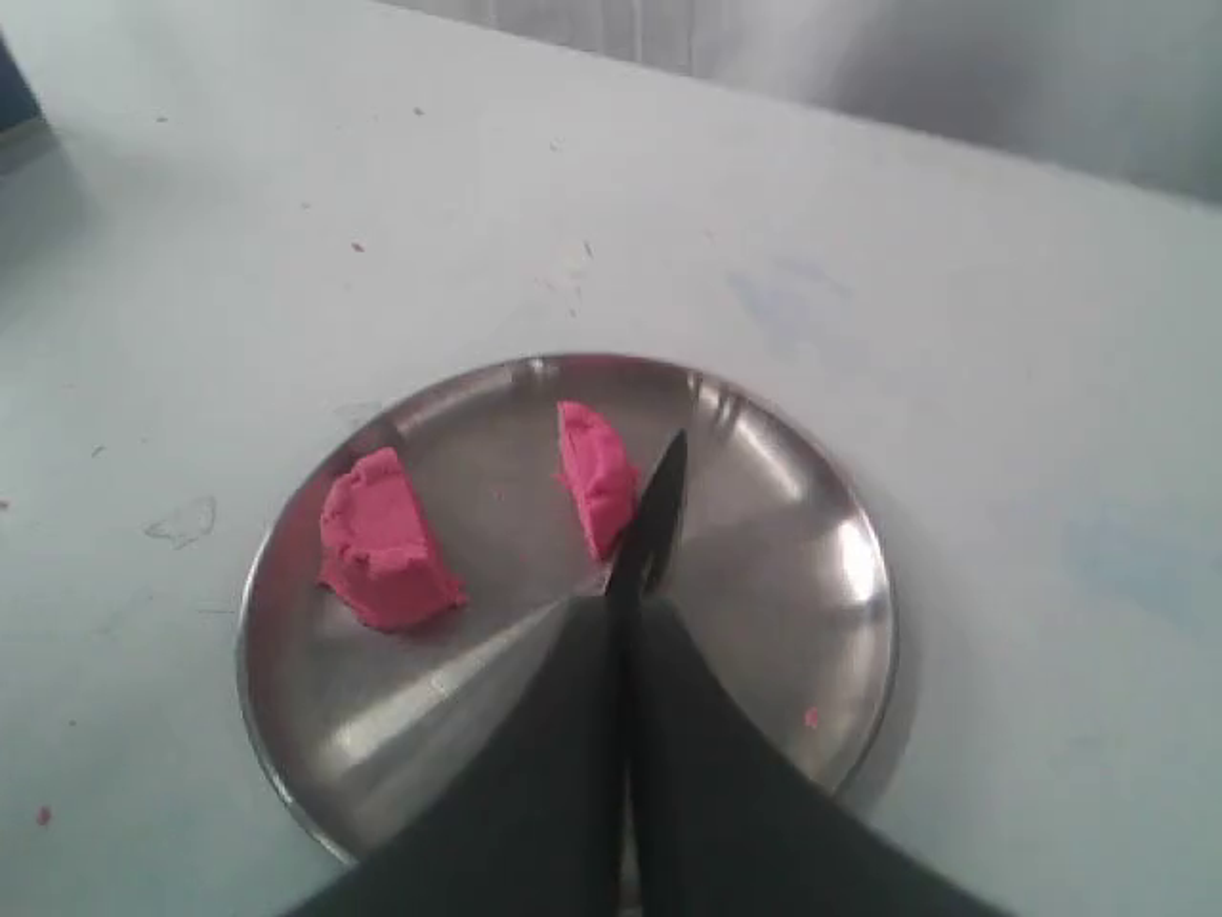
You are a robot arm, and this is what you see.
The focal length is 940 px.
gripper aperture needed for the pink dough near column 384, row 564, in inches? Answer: Roughly 1.9 inches.
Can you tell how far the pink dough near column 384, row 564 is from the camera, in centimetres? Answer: That's 38.0 centimetres.
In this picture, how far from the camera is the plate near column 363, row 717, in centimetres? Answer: 35.4 centimetres.
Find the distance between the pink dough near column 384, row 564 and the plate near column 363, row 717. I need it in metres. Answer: About 0.059 metres, straight-line.
